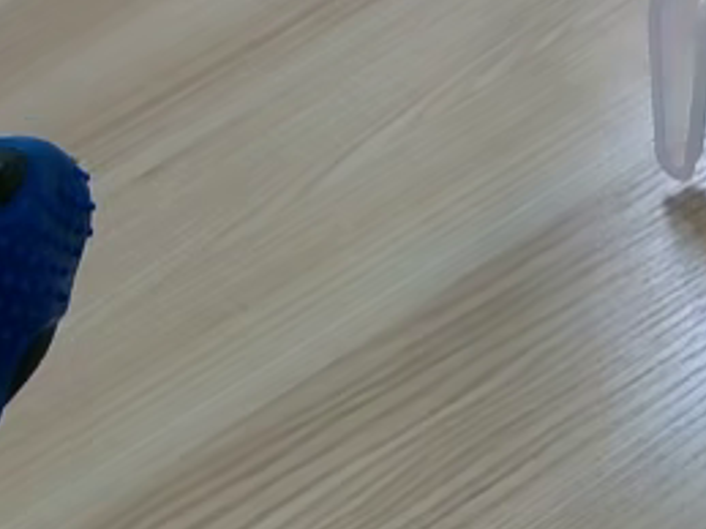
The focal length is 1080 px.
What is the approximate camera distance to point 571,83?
417 millimetres

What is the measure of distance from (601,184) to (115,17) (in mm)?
282

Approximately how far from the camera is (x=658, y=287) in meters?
0.353

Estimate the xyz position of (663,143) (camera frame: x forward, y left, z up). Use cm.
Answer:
(36.0, -10.7, 4.2)

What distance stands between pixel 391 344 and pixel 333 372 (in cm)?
2.2

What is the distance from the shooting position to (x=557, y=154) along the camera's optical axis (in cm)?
39.9

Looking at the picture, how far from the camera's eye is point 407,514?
0.341 metres

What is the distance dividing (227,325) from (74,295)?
0.075m

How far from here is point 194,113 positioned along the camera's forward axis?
48.0 centimetres

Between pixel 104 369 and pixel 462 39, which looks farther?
pixel 462 39

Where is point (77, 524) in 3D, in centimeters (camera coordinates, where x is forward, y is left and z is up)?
(38.0, 9.2, -8.7)

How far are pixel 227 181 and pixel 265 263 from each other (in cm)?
5.1

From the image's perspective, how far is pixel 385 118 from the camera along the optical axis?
1.443ft

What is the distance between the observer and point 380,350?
14.87 inches

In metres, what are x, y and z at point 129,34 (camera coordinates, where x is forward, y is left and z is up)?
(0.531, 0.110, 0.115)

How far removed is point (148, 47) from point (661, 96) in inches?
10.65

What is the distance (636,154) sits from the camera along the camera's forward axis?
38.7cm

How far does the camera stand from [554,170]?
39.5 cm

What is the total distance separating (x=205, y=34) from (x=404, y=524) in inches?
10.67
